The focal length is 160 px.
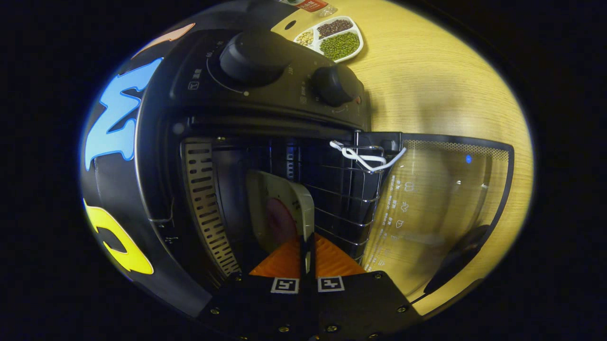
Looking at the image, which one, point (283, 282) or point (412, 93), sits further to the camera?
point (412, 93)

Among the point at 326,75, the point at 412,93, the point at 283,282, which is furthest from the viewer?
the point at 412,93

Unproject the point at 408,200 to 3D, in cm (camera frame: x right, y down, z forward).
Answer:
(10.9, 3.1, 13.2)

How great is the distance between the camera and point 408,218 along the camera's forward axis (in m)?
0.13

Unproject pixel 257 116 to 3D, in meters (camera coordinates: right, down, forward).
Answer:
(-0.025, -0.035, 0.072)

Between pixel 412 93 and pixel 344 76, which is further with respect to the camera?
pixel 412 93

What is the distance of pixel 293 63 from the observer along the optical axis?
7.1 cm

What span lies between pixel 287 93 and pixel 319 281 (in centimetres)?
11.8

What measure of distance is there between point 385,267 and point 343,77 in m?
0.25

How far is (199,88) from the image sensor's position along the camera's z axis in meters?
0.04

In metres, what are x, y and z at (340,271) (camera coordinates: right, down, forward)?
(0.022, 0.069, 0.075)

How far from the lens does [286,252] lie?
106mm

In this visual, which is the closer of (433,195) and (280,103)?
(280,103)

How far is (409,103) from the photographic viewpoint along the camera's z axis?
0.12 m

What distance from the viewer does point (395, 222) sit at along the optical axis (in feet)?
0.47

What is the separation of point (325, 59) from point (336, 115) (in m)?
0.06

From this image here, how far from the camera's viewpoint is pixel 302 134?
0.10 metres

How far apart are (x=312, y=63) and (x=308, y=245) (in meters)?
0.17

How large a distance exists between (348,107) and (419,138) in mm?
67

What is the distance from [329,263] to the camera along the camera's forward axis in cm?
8.7

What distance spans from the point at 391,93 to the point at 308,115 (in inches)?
4.66

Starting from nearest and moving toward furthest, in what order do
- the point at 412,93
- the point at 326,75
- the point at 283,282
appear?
the point at 283,282 → the point at 326,75 → the point at 412,93

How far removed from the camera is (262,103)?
67mm
